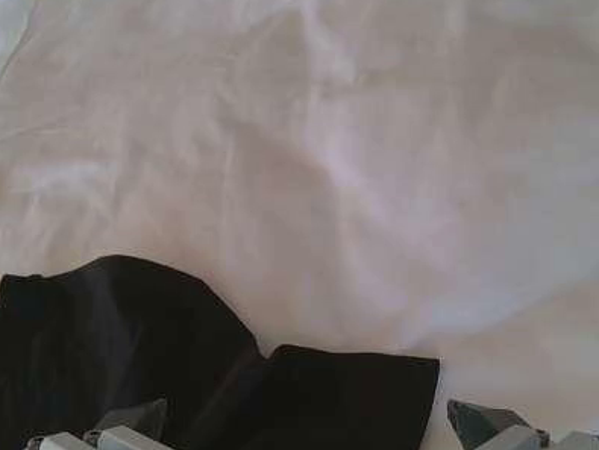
1. Depth reading at point (x=343, y=297)? A rough figure will do. Don't use digits.
Thirty-two centimetres.
2. Along the viewing direction, how far away is point (x=414, y=349)? A rough figure will do. Don't use digits.
Twenty-eight centimetres.
3. For this image, determine the depth of point (x=390, y=249). A rough figure will do. Don't use digits.
Thirty-two centimetres.
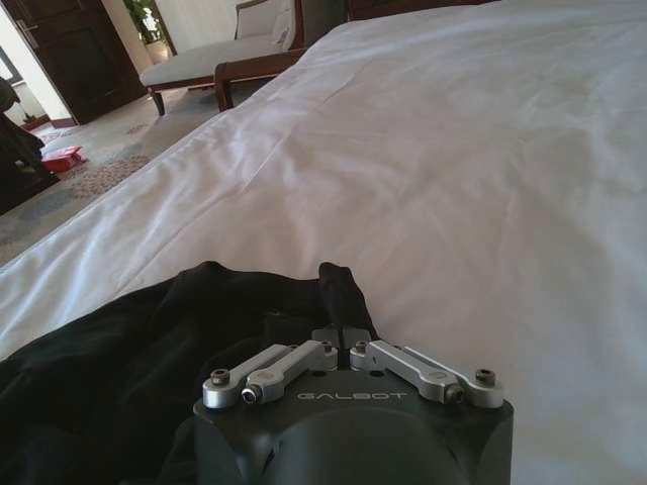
4. Depth reading at point (x=60, y=131)? A rough figure will do. Don't use digits.
Four hundred eight centimetres.
5. Along the viewing direction, how far away is point (x=42, y=94)? A rough figure will do. Don't use digits.
Four hundred five centimetres.
6. For this image, determine the depth of point (x=69, y=81). A rough figure will do. Don't use digits.
Three hundred ninety-five centimetres.
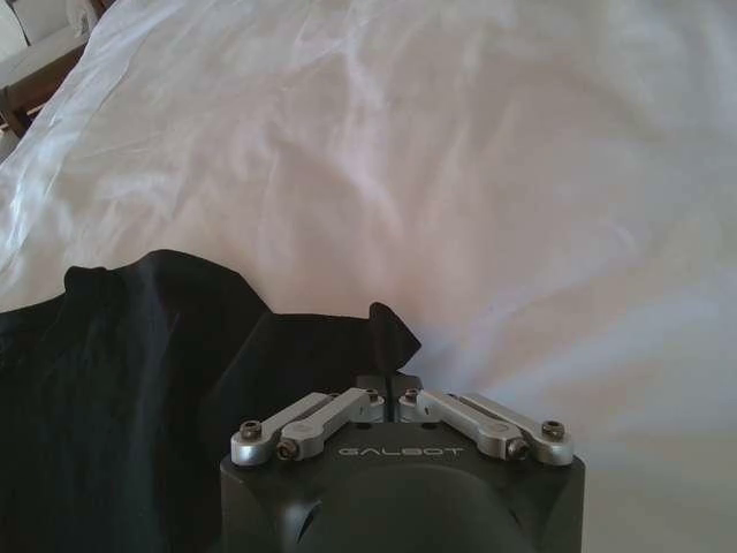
7. Depth reading at point (x=442, y=331)? A rough figure will do. Don't use digits.
Twenty-three centimetres.
8. Along the viewing direction, how far away is point (x=212, y=73)? A rough figure will do. Don't use digits.
Fifty-four centimetres.
9. For this image, determine the depth of point (x=347, y=283). A rough figure will do. Don't use digits.
Twenty-seven centimetres.
